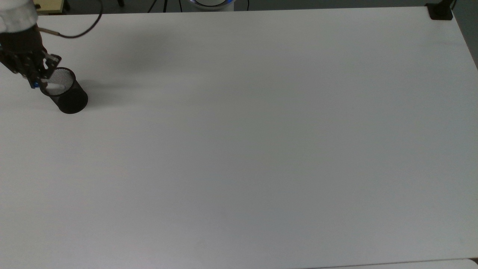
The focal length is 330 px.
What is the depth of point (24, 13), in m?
0.600
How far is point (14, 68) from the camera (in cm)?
71.9
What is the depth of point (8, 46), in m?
0.638
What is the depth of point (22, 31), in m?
0.630
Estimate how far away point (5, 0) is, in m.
0.564
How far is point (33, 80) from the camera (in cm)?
75.7
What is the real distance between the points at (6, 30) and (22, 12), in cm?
4.5
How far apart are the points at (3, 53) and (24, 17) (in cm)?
14.6
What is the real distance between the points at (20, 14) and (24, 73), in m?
0.174
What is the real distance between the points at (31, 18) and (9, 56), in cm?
14.8
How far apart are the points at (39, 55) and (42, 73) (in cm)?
6.1
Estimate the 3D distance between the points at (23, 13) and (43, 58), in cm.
11.4
